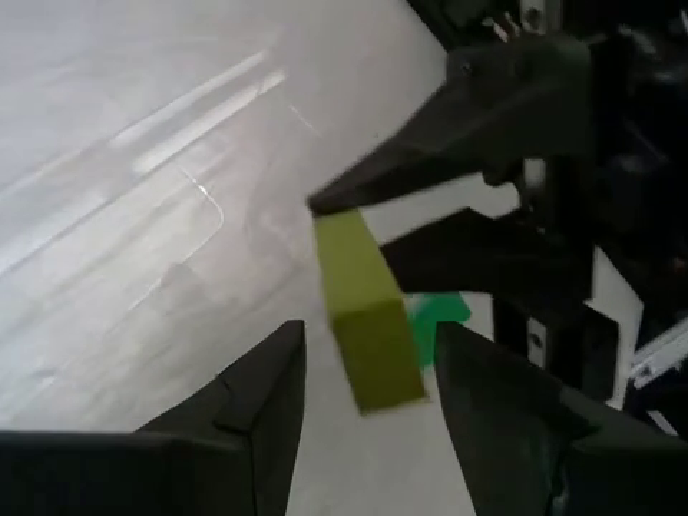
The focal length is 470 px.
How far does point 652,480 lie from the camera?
0.044 metres

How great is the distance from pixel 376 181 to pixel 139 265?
0.495 feet

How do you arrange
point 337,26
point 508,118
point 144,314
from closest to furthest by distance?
point 508,118 < point 144,314 < point 337,26

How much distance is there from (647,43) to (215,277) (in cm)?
20.9

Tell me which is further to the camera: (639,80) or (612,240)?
(612,240)

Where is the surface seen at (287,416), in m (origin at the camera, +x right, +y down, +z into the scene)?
(-0.010, 0.028, 0.082)

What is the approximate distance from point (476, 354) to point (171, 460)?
2.39 inches

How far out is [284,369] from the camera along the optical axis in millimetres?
78

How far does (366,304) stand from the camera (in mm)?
95

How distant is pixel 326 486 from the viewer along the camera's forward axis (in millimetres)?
250

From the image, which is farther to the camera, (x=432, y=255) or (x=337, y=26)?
(x=337, y=26)

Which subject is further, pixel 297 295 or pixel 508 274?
pixel 297 295

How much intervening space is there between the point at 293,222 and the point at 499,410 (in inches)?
9.31

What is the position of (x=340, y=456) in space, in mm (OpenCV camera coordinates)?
(-2, 112, 261)

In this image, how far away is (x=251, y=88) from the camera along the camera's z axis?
31.5 cm

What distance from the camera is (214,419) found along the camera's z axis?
2.40 inches

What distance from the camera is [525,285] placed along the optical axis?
15.9cm

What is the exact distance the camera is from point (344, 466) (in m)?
0.260

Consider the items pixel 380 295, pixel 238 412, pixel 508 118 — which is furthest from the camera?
pixel 508 118

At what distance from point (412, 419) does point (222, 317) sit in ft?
0.456

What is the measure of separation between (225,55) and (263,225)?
0.126 metres

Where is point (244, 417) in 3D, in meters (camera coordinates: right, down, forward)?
(-0.013, 0.022, 0.062)

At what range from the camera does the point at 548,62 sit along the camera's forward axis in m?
0.128
